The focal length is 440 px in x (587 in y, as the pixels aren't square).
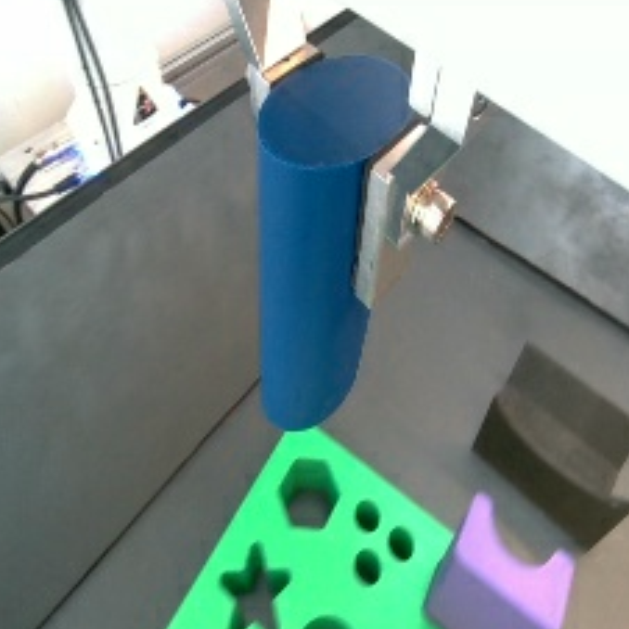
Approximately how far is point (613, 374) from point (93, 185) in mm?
574

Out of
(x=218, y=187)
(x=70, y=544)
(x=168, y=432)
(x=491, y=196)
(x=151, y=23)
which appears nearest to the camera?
(x=70, y=544)

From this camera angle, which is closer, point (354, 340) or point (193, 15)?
point (354, 340)

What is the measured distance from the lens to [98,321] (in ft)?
1.307

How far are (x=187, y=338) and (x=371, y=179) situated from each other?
36.8cm

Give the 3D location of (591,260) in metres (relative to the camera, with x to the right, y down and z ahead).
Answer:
(0.340, -0.050, 0.540)

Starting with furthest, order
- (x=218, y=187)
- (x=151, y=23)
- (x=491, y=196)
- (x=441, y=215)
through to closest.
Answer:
(x=151, y=23)
(x=491, y=196)
(x=218, y=187)
(x=441, y=215)

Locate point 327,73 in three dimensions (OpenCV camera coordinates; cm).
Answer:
(0.4, -5.6, 13.6)

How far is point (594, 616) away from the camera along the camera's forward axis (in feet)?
1.235

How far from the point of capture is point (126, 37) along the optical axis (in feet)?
1.706

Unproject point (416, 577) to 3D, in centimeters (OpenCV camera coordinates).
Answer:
(8.1, 15.7, 34.5)

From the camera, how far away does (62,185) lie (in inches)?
23.50

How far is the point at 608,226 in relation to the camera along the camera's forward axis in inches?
21.01

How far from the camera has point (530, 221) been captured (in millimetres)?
574

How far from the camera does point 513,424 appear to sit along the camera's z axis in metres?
0.399

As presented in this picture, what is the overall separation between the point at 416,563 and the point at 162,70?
0.839 m

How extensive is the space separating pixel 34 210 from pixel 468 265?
0.609 meters

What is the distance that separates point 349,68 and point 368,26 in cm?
51.2

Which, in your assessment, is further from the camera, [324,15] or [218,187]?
[324,15]

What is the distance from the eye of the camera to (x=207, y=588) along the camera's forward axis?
0.340 metres

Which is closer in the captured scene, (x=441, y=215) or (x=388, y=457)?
(x=441, y=215)

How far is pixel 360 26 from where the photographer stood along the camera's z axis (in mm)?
583

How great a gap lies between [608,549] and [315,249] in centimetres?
42.6
